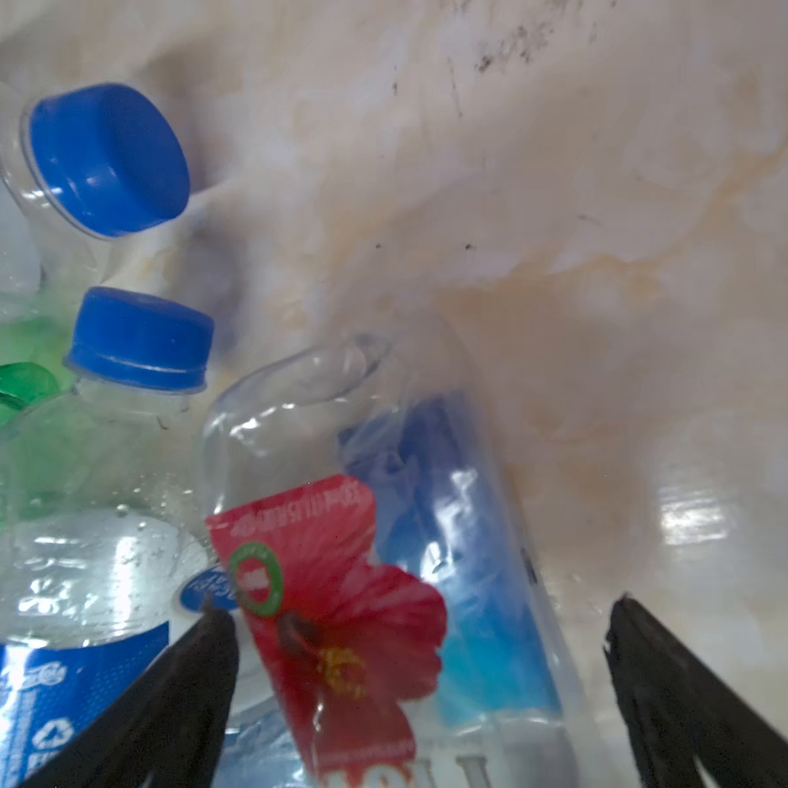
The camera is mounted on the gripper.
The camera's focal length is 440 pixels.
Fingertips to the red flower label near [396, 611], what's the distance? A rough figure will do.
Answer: Estimated at 1 in.
